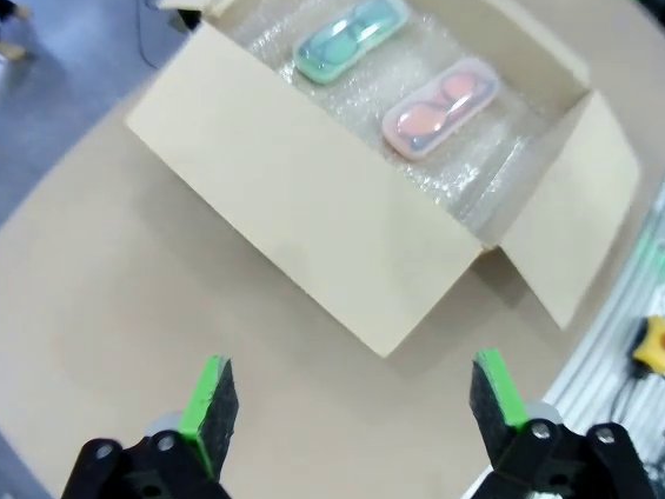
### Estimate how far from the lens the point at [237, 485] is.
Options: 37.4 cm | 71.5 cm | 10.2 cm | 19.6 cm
37.4 cm

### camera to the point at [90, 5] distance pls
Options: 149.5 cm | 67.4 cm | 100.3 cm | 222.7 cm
149.5 cm

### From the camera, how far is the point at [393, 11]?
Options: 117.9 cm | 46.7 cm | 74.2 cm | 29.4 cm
46.7 cm

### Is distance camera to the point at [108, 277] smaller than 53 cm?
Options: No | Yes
Yes

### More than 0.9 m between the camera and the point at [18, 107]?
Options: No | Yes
Yes

